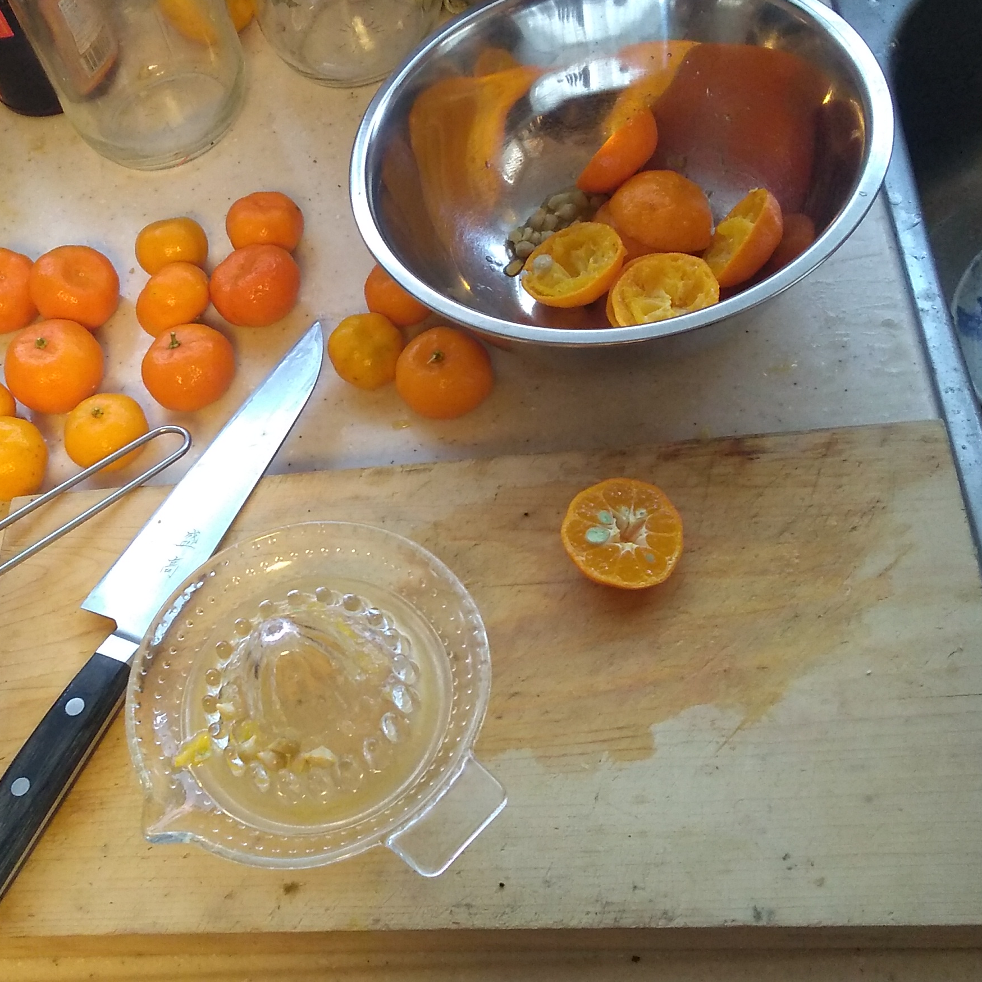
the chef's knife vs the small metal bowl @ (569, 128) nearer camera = chef's knife
